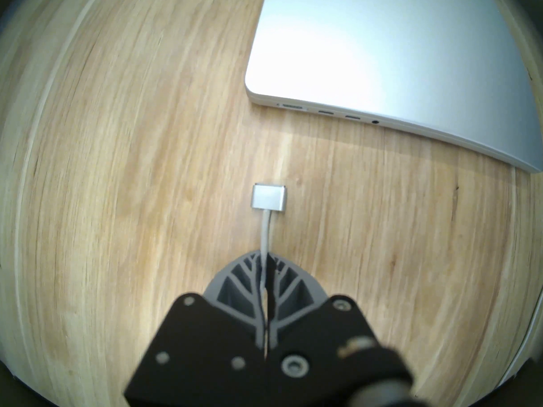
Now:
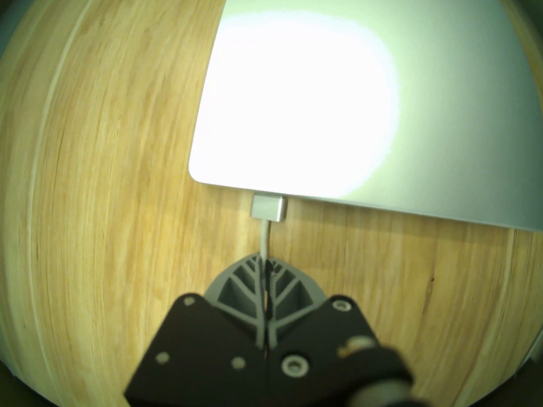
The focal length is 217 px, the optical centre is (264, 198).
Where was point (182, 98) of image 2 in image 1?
[232, 15]
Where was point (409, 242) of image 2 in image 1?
[437, 153]
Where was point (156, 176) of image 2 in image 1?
[200, 77]
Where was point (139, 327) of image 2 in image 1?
[157, 237]
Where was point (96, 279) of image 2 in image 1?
[110, 185]
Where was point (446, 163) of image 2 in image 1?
[462, 86]
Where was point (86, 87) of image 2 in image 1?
[127, 6]
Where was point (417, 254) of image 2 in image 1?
[443, 164]
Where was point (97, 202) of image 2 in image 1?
[126, 102]
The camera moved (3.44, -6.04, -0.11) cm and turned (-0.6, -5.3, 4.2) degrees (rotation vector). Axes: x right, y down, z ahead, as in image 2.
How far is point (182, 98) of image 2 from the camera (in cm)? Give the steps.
Match in image 1: (232, 15)
Lens distortion: too large to triangulate
Depth by eye ≈ 13.5 cm
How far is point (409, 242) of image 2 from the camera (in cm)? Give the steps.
Match in image 1: (437, 153)
Lens distortion: too large to triangulate
Depth by eye ≈ 11.0 cm
